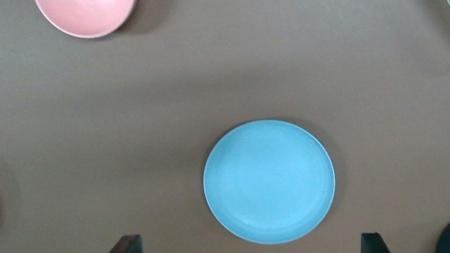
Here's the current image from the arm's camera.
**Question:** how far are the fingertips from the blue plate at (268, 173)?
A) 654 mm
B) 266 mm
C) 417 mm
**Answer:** C) 417 mm

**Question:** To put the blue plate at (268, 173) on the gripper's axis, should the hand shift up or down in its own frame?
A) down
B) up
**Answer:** A) down

